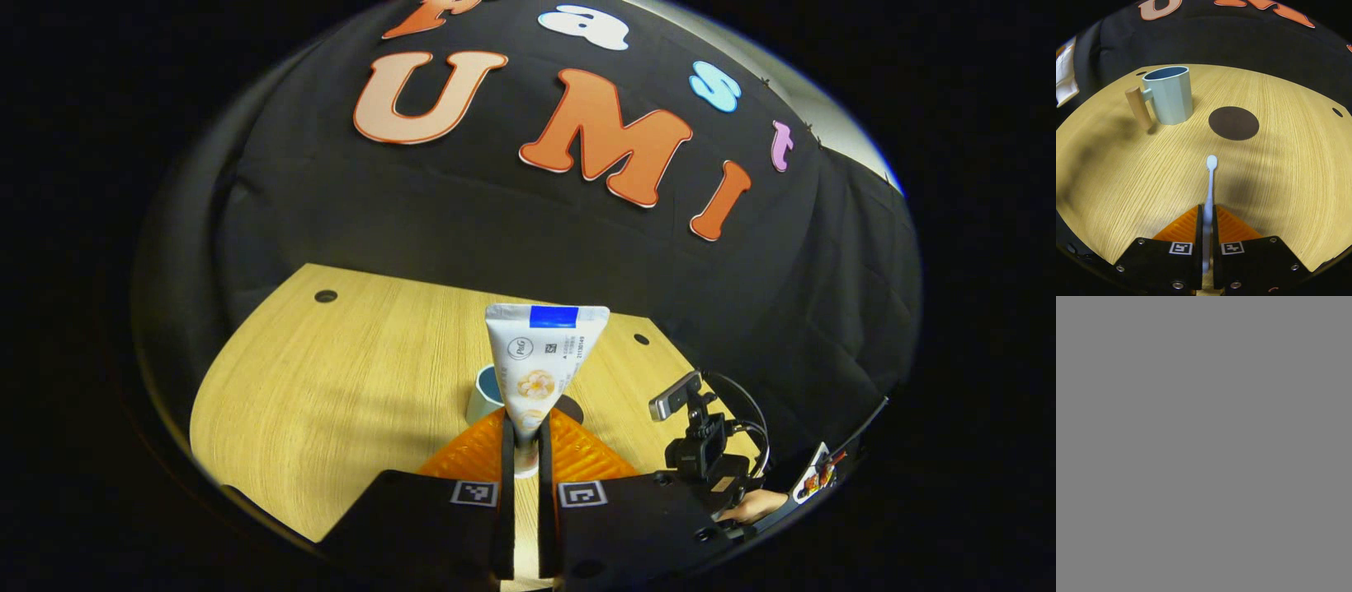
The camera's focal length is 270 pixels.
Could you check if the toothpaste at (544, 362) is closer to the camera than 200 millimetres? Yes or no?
yes
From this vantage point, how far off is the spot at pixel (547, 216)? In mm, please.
636
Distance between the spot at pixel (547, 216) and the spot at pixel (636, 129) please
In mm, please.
375
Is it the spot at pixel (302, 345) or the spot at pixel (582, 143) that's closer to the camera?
spot at pixel (302, 345)
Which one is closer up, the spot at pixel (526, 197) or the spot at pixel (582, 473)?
spot at pixel (582, 473)
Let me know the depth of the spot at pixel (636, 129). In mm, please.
499
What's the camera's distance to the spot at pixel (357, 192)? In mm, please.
510
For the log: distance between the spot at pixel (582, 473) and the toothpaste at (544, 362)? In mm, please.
53
